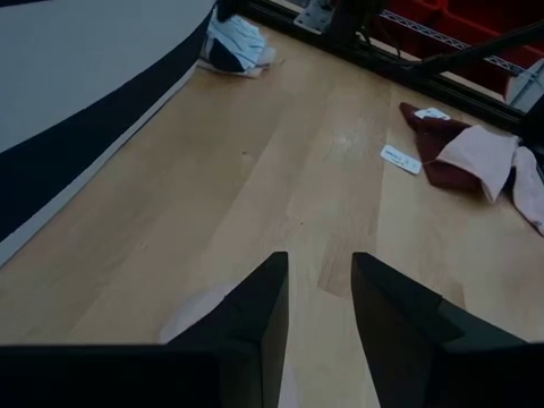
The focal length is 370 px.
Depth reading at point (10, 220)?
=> 201 mm
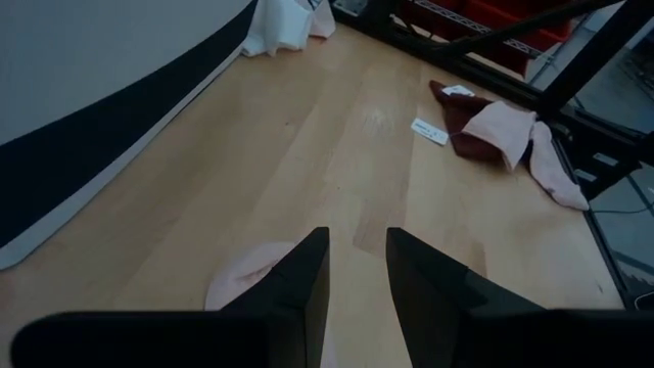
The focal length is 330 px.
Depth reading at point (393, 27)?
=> 611 mm
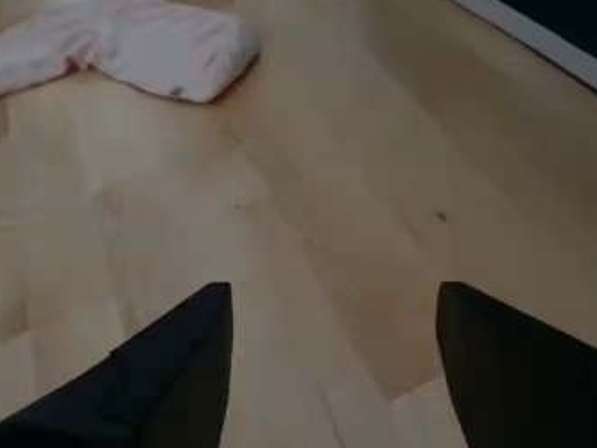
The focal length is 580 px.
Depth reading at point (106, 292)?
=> 272 mm
